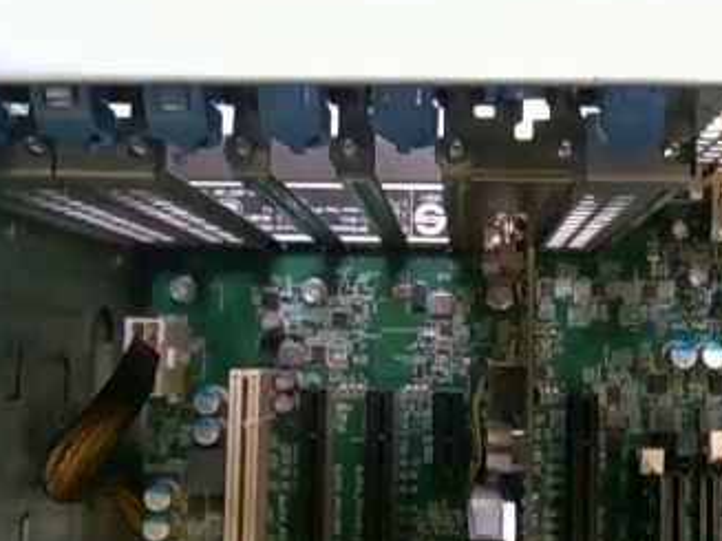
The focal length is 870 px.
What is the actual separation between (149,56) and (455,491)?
7.08 inches

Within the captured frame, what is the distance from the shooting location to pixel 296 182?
0.184 metres

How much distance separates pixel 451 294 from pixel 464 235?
0.129 ft

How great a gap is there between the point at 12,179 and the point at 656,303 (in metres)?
0.185

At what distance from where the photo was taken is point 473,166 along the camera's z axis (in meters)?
0.166

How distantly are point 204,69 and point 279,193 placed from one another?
2.60 inches

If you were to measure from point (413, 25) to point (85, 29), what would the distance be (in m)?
0.048

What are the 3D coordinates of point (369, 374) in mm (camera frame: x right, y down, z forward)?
(3, 33, 273)

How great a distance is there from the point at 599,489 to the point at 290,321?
110 millimetres

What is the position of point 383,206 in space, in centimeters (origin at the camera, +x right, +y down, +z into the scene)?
(0.6, -1.5, 20.5)

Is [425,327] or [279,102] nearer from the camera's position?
[279,102]

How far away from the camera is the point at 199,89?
15.8 centimetres

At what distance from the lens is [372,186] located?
0.180m

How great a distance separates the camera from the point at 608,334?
266 mm

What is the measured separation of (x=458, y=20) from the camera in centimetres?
12.4

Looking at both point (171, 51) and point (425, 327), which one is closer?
point (171, 51)

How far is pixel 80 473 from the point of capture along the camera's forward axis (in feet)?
0.694

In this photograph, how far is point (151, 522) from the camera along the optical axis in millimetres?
266

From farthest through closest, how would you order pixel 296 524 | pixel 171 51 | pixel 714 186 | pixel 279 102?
1. pixel 296 524
2. pixel 714 186
3. pixel 279 102
4. pixel 171 51

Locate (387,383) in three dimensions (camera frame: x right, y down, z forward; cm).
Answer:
(0.9, 3.5, 27.2)

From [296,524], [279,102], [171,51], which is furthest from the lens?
[296,524]

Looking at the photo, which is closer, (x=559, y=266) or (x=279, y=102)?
(x=279, y=102)

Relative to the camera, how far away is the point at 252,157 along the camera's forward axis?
17.1 centimetres
